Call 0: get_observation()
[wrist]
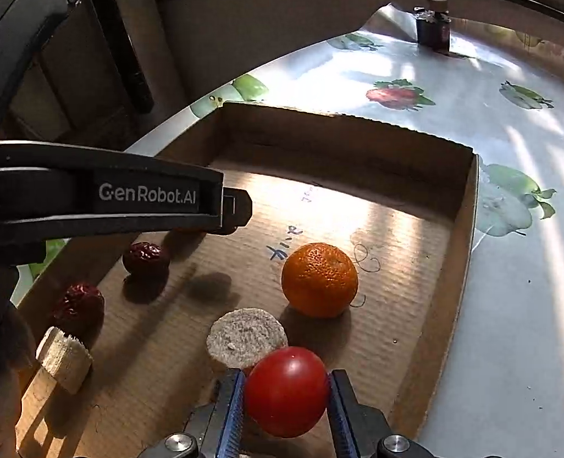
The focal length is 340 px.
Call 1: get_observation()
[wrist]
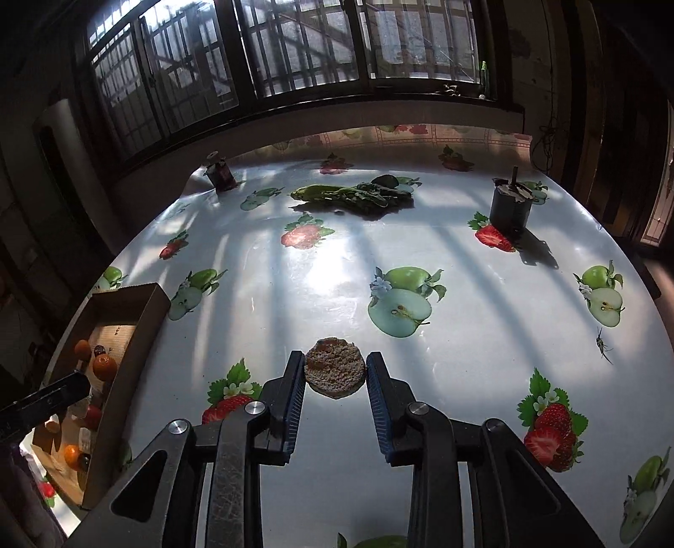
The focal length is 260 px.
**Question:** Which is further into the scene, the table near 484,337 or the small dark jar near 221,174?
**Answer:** The small dark jar

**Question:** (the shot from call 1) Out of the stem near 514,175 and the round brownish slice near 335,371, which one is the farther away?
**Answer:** The stem

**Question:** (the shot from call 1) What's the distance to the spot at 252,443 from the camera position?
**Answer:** 6.1 cm

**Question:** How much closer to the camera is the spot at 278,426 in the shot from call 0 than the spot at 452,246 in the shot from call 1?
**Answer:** 18.7 cm

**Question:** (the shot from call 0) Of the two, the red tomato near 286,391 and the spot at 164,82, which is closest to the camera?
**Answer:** The red tomato near 286,391

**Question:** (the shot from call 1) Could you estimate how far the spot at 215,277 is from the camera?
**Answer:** 31.5 cm

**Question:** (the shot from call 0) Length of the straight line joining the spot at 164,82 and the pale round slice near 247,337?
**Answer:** 185.8 cm

